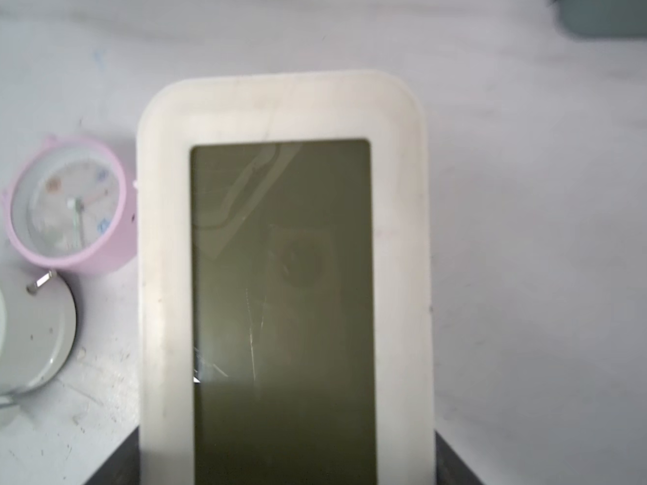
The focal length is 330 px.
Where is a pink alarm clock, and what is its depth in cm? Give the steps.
Location: (69, 200)
Edges: (67, 138), (69, 271)
Span in pixels = sqrt((69 - 67)^2 + (271 - 138)^2) = 133 px
True span: about 8.4 cm
Distance = focal length * true span / span in pixels = 330 * 8.4 / 133 = 20.8 cm
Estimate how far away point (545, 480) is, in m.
0.192
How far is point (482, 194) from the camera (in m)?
0.231
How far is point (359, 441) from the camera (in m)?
0.071
